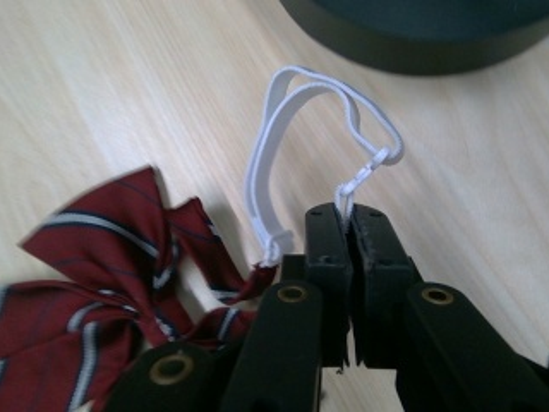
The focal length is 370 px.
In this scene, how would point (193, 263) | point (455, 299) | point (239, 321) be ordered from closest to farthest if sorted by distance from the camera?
point (455, 299) < point (239, 321) < point (193, 263)

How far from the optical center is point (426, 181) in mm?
150

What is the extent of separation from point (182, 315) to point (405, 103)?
0.414 feet

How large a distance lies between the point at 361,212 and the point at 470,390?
59 millimetres

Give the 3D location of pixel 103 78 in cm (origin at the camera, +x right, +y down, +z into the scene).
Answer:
(-7.8, -5.9, 17.7)

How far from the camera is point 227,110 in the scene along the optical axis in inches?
6.55

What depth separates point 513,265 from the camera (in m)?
0.141

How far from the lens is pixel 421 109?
15.3 centimetres

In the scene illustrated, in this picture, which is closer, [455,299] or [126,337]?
[455,299]

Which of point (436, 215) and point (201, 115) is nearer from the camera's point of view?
point (436, 215)

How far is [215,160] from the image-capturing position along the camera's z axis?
0.543 ft

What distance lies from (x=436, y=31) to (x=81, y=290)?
7.16 inches

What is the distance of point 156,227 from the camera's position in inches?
6.43

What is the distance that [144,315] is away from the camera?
0.486 ft

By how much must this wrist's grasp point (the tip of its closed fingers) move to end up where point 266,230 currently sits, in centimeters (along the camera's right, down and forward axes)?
(-2.1, 0.4, 4.1)

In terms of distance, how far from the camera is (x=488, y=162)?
146 mm

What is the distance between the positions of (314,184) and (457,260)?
2.59 inches

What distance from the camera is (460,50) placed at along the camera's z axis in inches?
5.18

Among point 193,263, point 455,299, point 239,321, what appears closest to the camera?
point 455,299

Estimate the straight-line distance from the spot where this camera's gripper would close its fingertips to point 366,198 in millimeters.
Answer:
48

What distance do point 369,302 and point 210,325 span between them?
0.088 meters

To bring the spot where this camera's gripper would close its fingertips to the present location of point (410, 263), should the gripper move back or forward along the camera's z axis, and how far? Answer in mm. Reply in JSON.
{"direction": "back", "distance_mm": 36}

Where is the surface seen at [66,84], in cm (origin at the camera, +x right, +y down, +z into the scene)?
(-9.6, -5.6, 18.0)

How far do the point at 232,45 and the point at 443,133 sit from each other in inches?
3.93

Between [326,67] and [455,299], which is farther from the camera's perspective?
[326,67]

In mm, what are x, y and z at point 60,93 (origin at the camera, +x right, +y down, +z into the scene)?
(-99, -52, 181)

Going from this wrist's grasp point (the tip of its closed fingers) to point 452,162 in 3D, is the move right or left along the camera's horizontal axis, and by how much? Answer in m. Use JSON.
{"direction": "right", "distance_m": 0.055}
